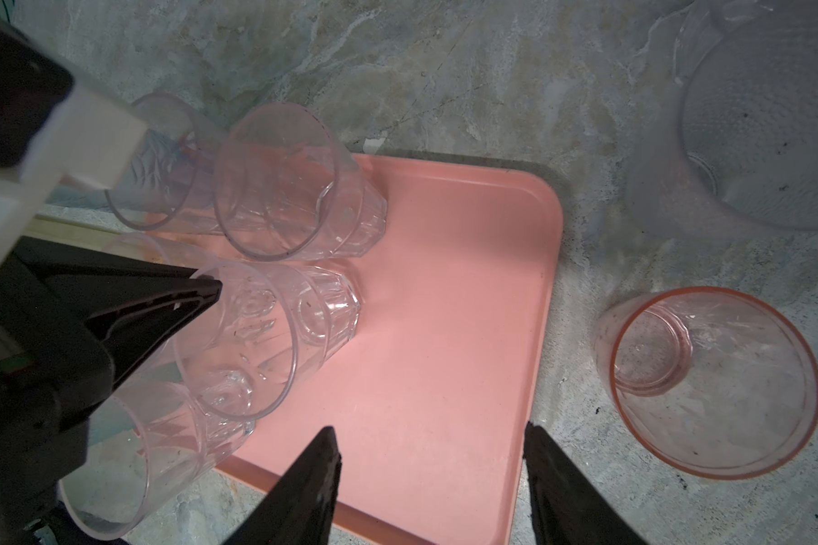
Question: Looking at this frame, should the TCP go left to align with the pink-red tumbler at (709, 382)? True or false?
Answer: False

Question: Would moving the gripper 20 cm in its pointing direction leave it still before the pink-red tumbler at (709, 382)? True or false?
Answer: False

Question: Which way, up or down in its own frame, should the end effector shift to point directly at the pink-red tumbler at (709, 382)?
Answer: Down

